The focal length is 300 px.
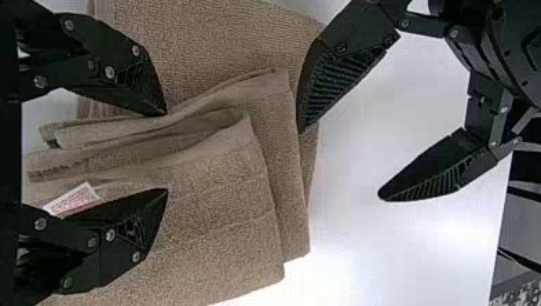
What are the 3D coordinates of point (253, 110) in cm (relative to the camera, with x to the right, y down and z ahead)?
(-1.3, -3.2, 23.0)

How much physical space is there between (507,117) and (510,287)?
2996mm

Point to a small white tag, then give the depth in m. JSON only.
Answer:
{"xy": [72, 199], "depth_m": 0.183}

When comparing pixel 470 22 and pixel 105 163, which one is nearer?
pixel 470 22

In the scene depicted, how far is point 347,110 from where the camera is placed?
300mm

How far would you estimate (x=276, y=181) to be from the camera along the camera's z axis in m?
0.245

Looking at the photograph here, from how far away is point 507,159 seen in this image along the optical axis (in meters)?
0.445

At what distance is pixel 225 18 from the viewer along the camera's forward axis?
228 mm

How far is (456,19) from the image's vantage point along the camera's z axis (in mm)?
163

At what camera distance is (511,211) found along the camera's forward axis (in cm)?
218.3

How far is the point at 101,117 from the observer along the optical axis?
196mm

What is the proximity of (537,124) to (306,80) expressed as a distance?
1.998 m

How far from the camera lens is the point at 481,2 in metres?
0.147

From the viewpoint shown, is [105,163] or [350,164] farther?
[350,164]

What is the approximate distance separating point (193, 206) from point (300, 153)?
0.101 meters

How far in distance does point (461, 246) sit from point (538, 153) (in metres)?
1.614

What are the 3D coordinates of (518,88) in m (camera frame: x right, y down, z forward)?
(0.140, -0.036, 0.167)

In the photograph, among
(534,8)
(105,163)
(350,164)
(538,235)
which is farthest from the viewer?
(538,235)
